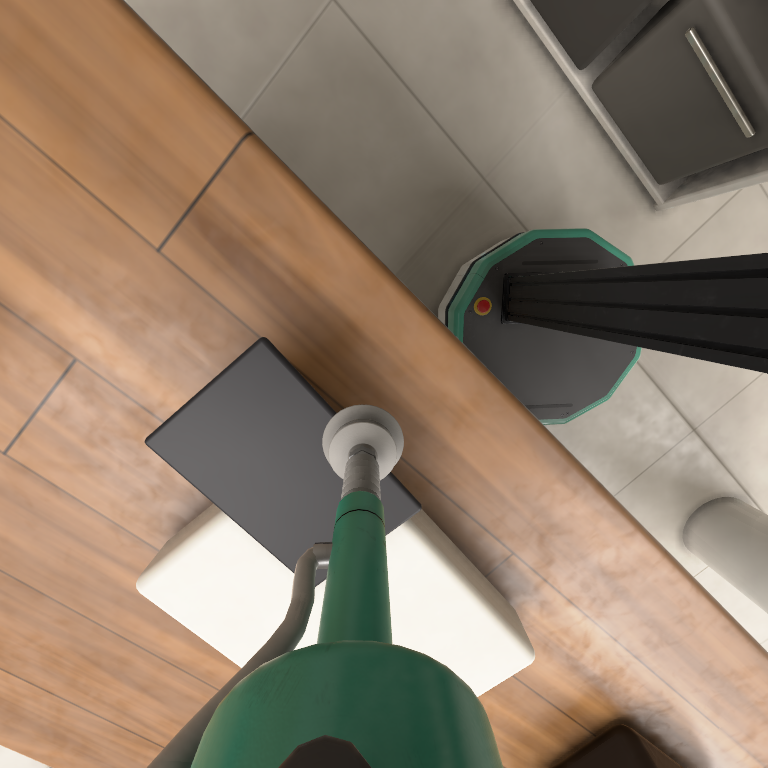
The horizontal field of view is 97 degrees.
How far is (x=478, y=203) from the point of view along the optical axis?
106.4 cm

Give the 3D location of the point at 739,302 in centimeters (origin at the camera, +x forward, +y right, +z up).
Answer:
(33.8, 35.5, 8.1)

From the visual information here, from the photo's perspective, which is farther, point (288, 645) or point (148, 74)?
point (148, 74)

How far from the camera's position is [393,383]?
31.1 centimetres

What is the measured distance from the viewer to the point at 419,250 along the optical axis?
1.092m

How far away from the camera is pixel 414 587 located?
0.299 meters

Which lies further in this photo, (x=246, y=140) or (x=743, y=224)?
(x=743, y=224)

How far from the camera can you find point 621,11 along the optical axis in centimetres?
75.9

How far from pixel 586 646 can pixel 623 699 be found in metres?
0.116

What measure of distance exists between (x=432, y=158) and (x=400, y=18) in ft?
1.148

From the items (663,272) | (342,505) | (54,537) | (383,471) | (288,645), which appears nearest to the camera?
(288,645)

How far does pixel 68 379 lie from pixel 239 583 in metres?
0.230

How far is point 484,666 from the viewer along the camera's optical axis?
329 mm

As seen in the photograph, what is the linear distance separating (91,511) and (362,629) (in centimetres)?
38.3

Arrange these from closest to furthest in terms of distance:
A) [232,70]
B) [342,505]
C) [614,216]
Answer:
[342,505]
[232,70]
[614,216]

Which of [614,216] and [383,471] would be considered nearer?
[383,471]

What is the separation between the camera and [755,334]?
1.067 ft

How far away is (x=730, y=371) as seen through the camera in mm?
1262

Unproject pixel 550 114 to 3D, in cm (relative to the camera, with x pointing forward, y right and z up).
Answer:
(101.0, 49.6, 80.3)

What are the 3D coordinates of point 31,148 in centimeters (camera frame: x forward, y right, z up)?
(24.8, -25.8, 17.3)

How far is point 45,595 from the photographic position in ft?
1.152

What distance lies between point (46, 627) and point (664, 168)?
158.0 cm

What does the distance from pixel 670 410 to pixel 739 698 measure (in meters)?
1.090
